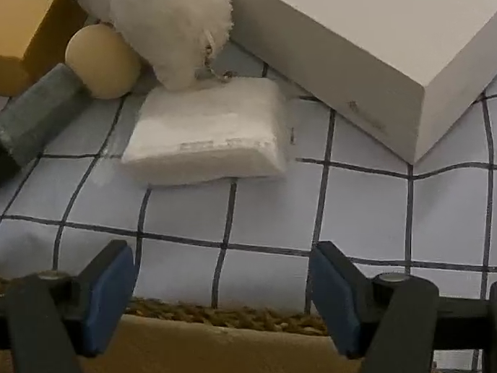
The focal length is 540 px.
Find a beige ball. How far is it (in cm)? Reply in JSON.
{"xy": [100, 57], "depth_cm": 24.8}
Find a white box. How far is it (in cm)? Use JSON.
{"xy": [392, 11], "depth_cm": 19.5}
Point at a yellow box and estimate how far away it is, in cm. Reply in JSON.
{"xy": [3, 27], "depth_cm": 27.1}
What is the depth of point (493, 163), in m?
0.197
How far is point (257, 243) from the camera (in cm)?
20.0
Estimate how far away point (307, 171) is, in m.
0.213
